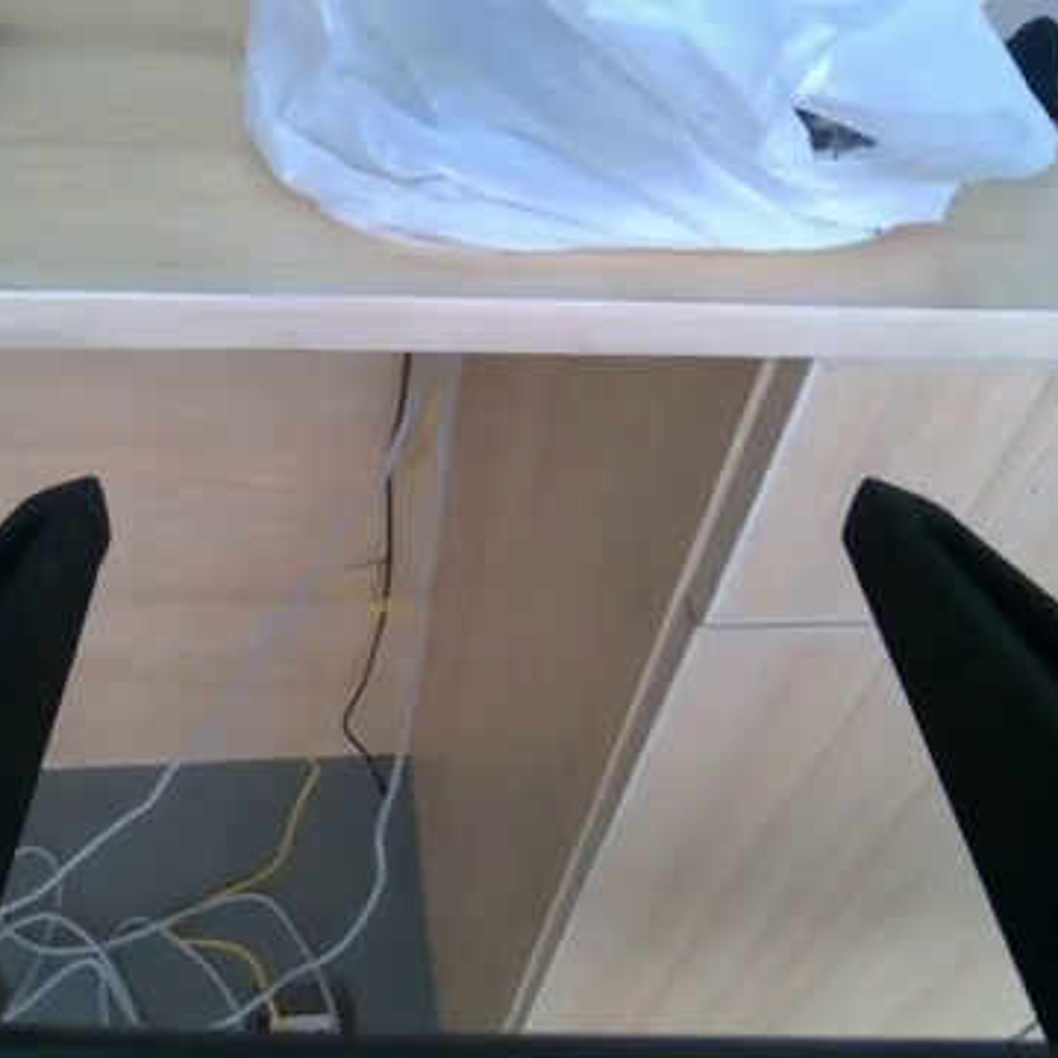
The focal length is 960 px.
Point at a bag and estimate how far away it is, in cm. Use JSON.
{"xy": [483, 121], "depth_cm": 29.2}
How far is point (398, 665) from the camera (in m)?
1.082
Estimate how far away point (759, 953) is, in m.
0.644
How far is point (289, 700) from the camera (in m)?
1.116
